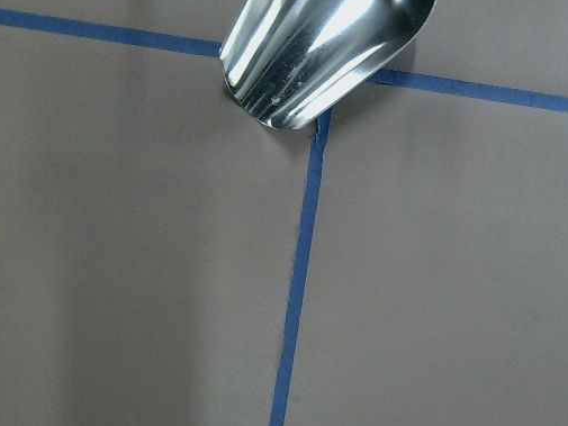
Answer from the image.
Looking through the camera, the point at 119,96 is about 34.1 cm away.
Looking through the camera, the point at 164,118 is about 34.2 cm away.
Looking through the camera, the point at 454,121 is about 34.4 cm away.
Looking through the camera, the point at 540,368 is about 35.5 cm away.
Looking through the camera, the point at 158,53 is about 34.0 cm away.
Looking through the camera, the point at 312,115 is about 32.8 cm away.
